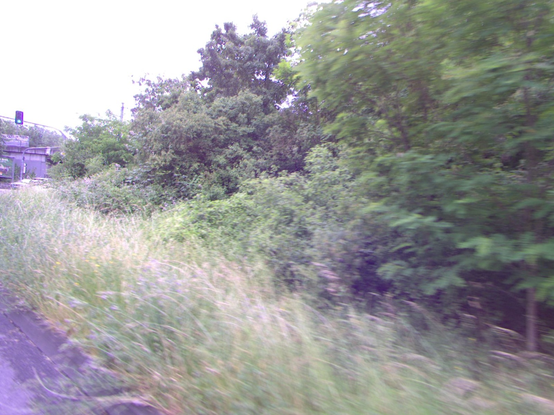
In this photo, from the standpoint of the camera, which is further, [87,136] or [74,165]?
[87,136]

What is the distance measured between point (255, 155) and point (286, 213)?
7.56 m

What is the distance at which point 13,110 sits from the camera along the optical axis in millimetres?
28087

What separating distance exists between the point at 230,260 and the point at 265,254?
119cm

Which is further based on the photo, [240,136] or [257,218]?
[240,136]

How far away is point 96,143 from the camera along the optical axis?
27765 millimetres

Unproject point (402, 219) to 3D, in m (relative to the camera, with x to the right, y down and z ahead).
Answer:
(1.19, 0.11, 3.16)

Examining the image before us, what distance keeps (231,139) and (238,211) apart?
6.56 meters

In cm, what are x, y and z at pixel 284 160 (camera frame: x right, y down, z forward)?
(35, -192, 1459)

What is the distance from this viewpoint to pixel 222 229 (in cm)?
702

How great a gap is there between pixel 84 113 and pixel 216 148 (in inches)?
795

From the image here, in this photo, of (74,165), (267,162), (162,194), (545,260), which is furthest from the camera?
(74,165)

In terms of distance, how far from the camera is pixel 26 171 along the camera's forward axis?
161 ft

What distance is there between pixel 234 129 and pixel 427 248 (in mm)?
10064

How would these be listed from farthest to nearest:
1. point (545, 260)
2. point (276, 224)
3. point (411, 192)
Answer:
point (276, 224), point (411, 192), point (545, 260)

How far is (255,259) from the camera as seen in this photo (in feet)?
17.5

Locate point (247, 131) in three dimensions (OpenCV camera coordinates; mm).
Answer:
(-1092, -2730, 12961)

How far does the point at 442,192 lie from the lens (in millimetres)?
3615

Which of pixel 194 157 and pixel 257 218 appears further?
pixel 194 157

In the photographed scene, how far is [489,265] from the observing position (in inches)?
107

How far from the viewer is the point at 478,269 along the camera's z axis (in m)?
2.92

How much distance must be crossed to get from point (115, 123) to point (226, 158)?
1744 centimetres

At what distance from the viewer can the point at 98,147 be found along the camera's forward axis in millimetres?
25912
